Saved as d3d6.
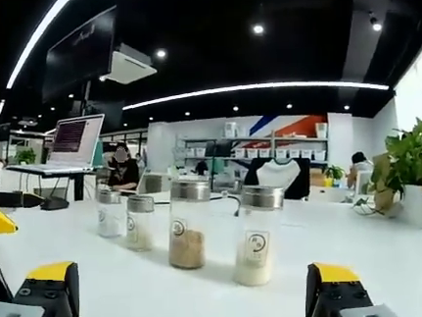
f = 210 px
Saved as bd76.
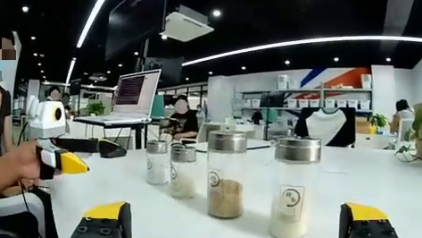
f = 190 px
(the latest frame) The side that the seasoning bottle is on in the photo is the right.
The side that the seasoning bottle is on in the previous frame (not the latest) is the left.
